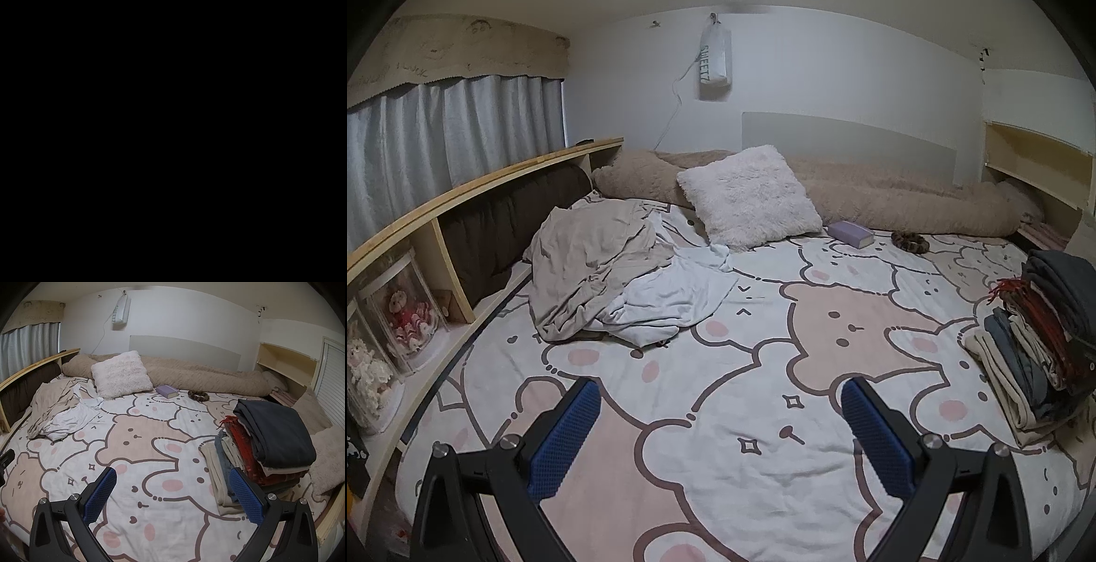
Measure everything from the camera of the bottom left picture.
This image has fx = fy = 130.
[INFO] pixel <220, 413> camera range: 783 millimeters.
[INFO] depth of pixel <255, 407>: 299 millimeters.
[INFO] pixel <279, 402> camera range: 948 millimeters.
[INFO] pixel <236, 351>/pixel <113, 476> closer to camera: Pixel <113, 476>.
